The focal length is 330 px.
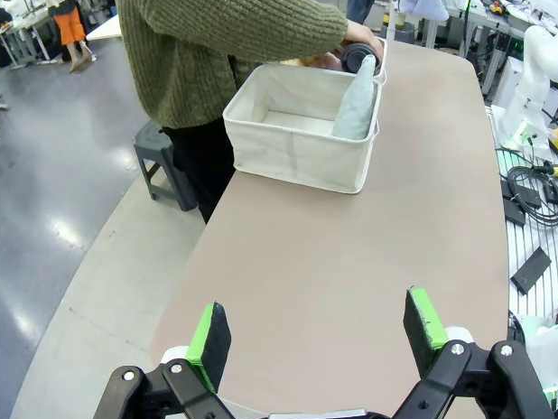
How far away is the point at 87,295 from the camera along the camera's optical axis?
4.765 feet

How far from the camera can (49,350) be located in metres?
1.271

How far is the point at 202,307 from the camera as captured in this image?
0.525m

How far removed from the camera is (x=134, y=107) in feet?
7.872

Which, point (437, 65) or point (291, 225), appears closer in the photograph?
point (291, 225)

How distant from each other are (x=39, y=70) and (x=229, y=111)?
4.360 meters

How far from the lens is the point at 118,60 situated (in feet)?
9.797

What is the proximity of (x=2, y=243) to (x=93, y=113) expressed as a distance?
1323mm

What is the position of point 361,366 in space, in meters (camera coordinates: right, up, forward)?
(0.127, -0.242, 0.456)

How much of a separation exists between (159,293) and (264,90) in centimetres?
112.1

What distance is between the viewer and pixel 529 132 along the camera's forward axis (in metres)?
0.846

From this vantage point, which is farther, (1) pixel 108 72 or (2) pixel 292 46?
(1) pixel 108 72

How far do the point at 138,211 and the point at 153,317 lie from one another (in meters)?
0.645

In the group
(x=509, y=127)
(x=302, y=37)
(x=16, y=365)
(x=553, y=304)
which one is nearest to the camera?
(x=302, y=37)

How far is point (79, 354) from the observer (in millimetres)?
1268

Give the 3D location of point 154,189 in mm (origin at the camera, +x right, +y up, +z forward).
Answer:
(-687, 113, 1726)

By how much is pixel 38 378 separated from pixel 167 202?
1.234 meters

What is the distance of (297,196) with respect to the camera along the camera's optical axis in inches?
25.48

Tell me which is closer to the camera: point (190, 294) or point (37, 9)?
point (190, 294)

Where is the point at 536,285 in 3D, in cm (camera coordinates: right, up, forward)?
(64.7, -19.1, 62.5)

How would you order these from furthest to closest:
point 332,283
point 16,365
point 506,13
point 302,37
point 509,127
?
point 506,13
point 16,365
point 509,127
point 332,283
point 302,37

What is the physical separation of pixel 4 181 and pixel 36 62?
2589 mm

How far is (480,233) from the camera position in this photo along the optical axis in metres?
0.571
